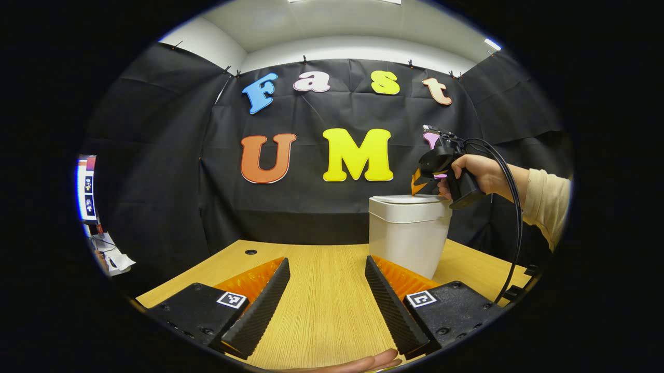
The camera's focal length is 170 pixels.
<question>How far is it from the wooden desk seen at 322,290 over to the white garbage bin seen at 409,235?</question>
<answer>They're about 28 cm apart.</answer>
<question>Estimate depth: the white garbage bin seen at 409,235.</question>
<answer>Maybe 30 cm.</answer>
<question>Does the camera see the wooden desk seen at 322,290 from a shorter distance than point 429,266? Answer yes or no.</question>
<answer>no</answer>
<question>Find the depth of point 364,204.</question>
<answer>That's 74 cm.</answer>
<question>Please report the distance between the lens and point 196,229.</question>
<answer>62 cm from the camera.</answer>
<question>Let me check the distance from point 364,204 to point 433,258.</question>
<answer>That's roughly 46 cm.</answer>
<question>Is point 320,245 or point 433,258 the nearer one?</question>
<answer>point 433,258</answer>
